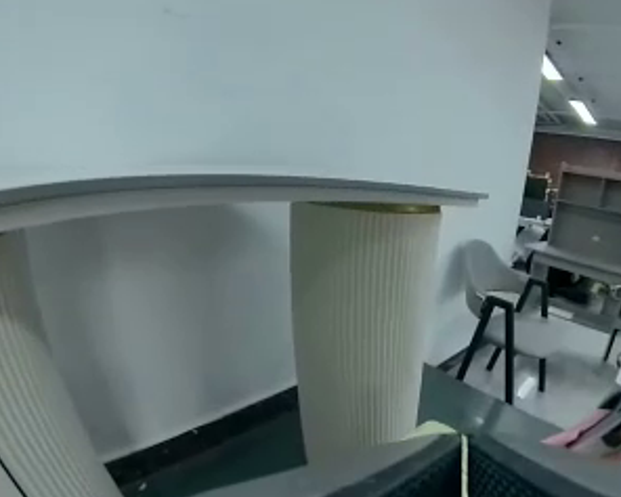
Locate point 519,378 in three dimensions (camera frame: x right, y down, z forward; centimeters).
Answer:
(114.1, 77.3, 144.5)

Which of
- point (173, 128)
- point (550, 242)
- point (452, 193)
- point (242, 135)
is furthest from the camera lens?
point (550, 242)

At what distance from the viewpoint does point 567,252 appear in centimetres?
160.4

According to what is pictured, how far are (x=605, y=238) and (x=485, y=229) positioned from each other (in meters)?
0.922

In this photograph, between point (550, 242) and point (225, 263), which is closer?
point (225, 263)

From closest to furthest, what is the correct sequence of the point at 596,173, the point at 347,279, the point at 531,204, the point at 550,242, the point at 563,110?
the point at 347,279 < the point at 596,173 < the point at 550,242 < the point at 531,204 < the point at 563,110

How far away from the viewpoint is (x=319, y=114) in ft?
2.940

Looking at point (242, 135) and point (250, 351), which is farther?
point (250, 351)

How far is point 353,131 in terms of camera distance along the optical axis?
960mm

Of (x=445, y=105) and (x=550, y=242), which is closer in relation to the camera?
(x=445, y=105)

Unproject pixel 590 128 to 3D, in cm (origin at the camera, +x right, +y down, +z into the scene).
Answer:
(437.1, -220.5, 367.7)

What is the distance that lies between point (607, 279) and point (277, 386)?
5.938 ft

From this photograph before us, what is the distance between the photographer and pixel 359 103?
3.108ft

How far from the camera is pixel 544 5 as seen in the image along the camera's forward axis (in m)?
1.333

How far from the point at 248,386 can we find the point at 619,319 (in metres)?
1.959

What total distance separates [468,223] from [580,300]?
6.973 ft

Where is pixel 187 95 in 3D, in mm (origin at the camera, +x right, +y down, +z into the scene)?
(-292, -334, 729)

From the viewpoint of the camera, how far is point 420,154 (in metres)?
1.126

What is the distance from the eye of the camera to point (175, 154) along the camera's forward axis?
2.461 feet

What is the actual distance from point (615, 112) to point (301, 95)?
534.1 centimetres

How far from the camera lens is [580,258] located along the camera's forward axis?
1.465 meters

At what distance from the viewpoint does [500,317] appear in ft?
4.036

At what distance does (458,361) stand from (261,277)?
1.359 meters
